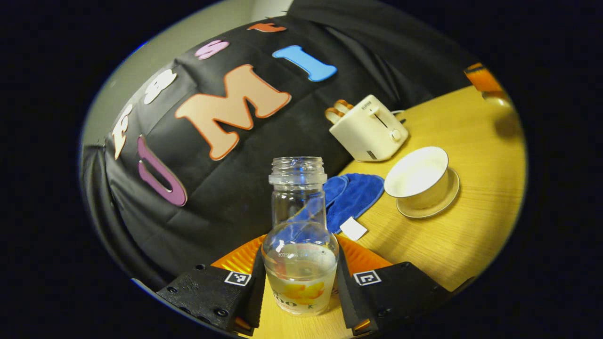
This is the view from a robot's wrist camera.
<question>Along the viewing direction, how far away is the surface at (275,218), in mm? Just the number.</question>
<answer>100</answer>
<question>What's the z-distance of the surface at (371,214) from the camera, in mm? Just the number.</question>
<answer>235</answer>
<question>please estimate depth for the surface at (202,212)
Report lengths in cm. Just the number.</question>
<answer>46.7</answer>
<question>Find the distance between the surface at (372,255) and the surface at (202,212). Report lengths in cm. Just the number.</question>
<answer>58.2</answer>
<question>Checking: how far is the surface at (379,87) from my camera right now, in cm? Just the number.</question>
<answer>54.8</answer>
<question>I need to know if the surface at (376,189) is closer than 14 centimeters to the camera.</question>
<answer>No</answer>
